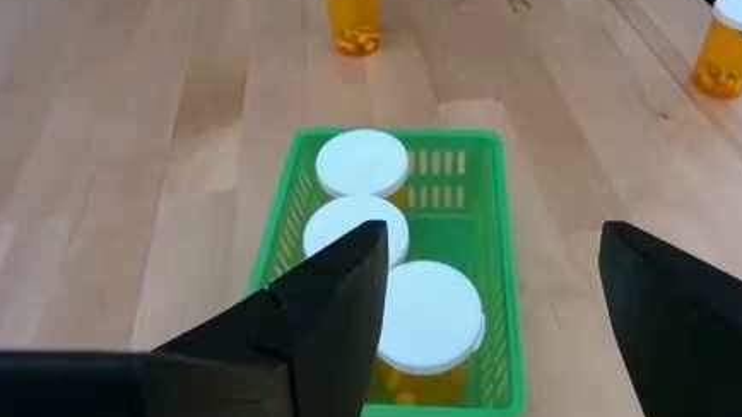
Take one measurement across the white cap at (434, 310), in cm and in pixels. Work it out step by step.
Physical size ≈ 4.4 cm
Opposite edges: (426, 374), (441, 264)
Size in the image = √((441 - 426)² + (374 - 264)²) = 111 px
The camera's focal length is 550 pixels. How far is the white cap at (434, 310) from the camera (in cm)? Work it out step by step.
Distance = focal length × physical size / size in the image = 550 × 4.4 / 111 = 21.8 cm
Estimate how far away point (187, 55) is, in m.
0.456
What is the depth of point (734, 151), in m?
0.376
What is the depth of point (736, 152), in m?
0.375
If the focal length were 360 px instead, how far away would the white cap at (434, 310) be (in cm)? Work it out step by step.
Distance = focal length × physical size / size in the image = 360 × 4.4 / 111 = 14.3 cm
